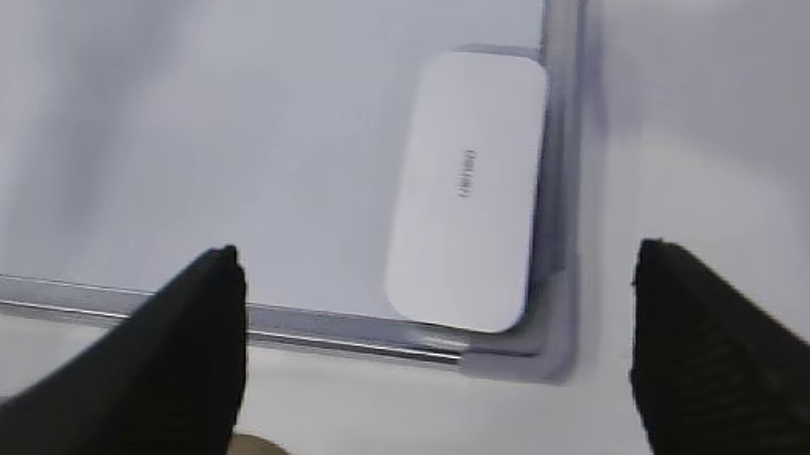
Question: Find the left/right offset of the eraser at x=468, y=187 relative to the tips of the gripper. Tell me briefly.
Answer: 1.8 centimetres to the right, more or less.

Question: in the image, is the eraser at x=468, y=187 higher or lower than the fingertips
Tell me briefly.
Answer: The eraser at x=468, y=187 is higher in the image.

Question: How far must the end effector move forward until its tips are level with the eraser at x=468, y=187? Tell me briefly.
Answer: About 19.5 centimetres along the axis.

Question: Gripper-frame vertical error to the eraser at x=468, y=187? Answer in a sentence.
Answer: Move 8.9 centimetres down.

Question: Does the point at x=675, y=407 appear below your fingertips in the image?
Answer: Yes.

